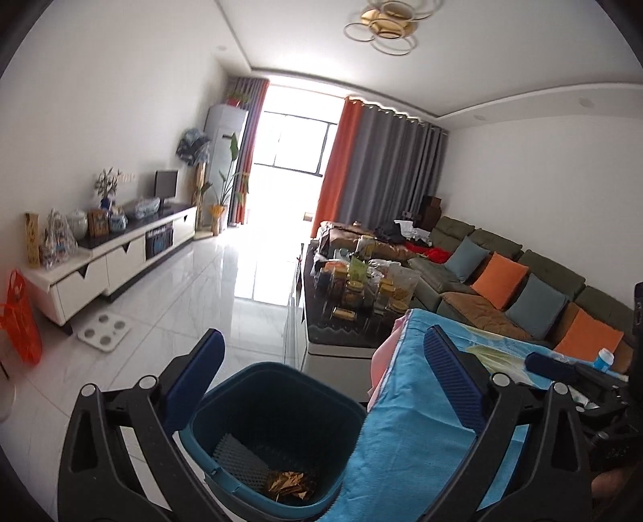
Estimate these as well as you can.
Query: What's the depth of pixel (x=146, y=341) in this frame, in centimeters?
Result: approx. 103.5 centimeters
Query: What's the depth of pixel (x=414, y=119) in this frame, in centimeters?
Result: approx. 330.8 centimeters
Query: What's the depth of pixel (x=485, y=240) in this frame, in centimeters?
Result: approx. 212.6 centimeters
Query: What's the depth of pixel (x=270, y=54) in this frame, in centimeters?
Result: approx. 216.0 centimeters
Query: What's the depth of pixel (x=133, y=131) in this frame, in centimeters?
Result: approx. 140.0 centimeters
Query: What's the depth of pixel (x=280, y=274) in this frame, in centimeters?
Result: approx. 240.0 centimeters
